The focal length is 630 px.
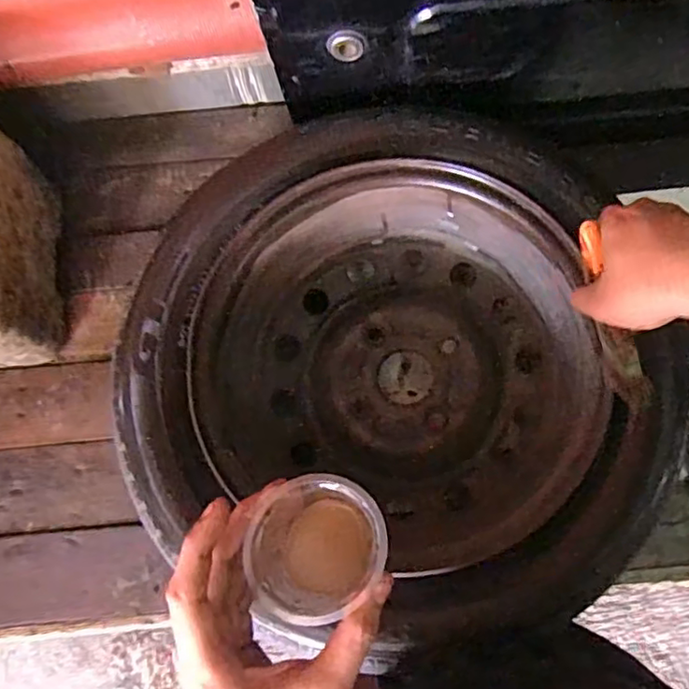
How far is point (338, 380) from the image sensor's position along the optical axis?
0.68 meters

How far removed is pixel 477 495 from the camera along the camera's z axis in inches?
24.38

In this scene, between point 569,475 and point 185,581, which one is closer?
point 185,581

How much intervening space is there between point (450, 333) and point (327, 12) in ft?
1.06

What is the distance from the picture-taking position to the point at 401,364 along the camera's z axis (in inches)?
29.40

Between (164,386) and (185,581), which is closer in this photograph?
(185,581)

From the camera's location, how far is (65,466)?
755 millimetres

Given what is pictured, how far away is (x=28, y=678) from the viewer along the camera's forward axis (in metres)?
1.43

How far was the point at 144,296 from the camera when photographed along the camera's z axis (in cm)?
61.1

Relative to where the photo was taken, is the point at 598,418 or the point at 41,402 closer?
the point at 598,418

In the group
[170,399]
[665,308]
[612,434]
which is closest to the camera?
[665,308]

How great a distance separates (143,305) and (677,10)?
2.466 ft

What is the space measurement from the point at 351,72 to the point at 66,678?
1414 millimetres

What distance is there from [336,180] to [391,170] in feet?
0.18

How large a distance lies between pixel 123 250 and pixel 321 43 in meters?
0.39

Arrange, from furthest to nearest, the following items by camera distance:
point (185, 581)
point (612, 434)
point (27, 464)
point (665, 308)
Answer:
point (27, 464) → point (612, 434) → point (665, 308) → point (185, 581)

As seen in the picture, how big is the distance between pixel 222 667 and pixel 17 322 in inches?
21.00

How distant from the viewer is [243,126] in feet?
2.79

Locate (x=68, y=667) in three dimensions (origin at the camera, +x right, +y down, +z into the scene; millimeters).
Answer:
(-593, 708, 1431)

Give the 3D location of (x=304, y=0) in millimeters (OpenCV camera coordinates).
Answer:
(-31, -291, 552)

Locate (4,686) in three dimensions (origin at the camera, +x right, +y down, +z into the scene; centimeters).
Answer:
(-71.7, 73.4, 141.7)

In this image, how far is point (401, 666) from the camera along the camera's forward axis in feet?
1.63

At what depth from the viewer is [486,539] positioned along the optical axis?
52.9cm
